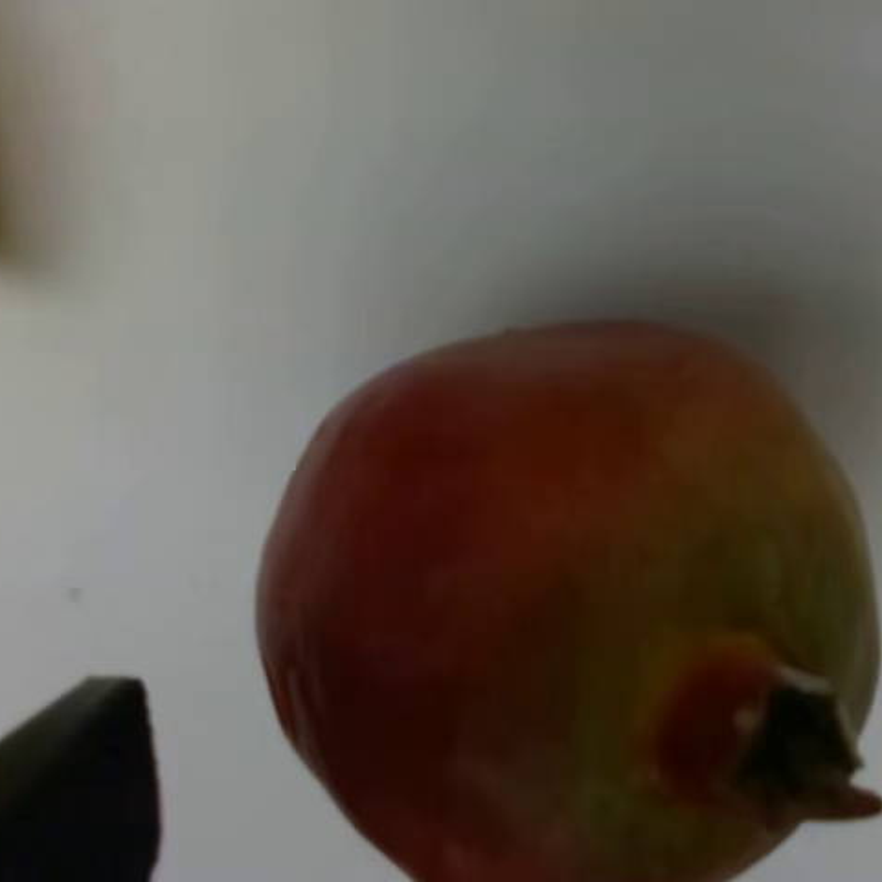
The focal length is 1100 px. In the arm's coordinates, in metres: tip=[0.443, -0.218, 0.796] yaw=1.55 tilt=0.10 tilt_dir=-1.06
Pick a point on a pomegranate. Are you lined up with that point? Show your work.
Pomegranate: pixel (568, 588)
Spot straight below the gripper: (570, 732)
Gap right in the picture ≈ 0.000 m
Gap up in the picture ≈ 0.020 m
Picture right, in the arm's axes = (cos(yaw), sin(yaw)) = (cos(1.55), sin(1.55)) = (0.021, 1.000)
Picture up, in the arm's axes = (-sin(yaw), cos(yaw)) = (-1.000, 0.021)
Move = gap right * picture right + gap up * picture up = 0.000 * (0.021, 1.000) + 0.020 * (-1.000, 0.021) = (-0.020, 0.000) m
New position = tip + move = (0.443, -0.218) + (-0.020, 0.000) = (0.423, -0.218) m
Distance to move = sqrt((-0.020)^2 + 0.000^2) = 0.02000 m
Lined up (within 0.02 m)? 0.02000 >= 0.02, so no
